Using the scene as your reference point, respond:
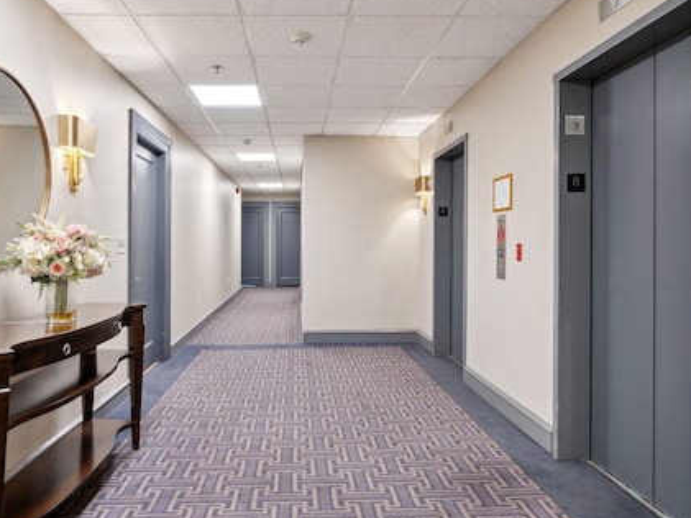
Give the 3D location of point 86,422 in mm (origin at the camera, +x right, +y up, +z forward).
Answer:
(-1551, -974, 2911)

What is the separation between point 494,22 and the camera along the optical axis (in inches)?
118

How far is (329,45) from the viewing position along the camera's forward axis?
322 centimetres

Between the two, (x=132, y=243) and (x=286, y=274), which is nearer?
(x=132, y=243)

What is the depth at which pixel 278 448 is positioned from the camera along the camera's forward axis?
2.94 m

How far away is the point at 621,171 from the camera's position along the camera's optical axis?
263cm

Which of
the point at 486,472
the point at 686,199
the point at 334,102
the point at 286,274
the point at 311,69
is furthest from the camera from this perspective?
the point at 286,274

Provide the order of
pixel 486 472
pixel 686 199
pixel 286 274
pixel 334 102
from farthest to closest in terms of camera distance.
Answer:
1. pixel 286 274
2. pixel 334 102
3. pixel 486 472
4. pixel 686 199

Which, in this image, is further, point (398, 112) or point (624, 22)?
point (398, 112)

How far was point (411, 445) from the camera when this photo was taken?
303 cm

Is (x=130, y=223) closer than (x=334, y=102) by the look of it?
Yes

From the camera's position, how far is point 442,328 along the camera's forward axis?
5.43 metres

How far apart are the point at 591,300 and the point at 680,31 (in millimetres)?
1343

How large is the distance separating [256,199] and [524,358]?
10062 millimetres

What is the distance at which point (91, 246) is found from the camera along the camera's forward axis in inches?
86.3

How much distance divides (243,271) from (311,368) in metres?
8.16

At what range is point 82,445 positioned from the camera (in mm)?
2559

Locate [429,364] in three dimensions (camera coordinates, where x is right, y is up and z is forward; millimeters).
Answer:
(807, -1044, 5066)

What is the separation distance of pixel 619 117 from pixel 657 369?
124cm

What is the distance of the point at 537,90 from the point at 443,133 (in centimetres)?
190

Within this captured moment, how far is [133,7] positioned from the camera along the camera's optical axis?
2.64 meters

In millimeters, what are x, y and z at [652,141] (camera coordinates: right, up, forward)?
(1381, 532, 2411)

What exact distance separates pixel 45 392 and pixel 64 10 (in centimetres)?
202
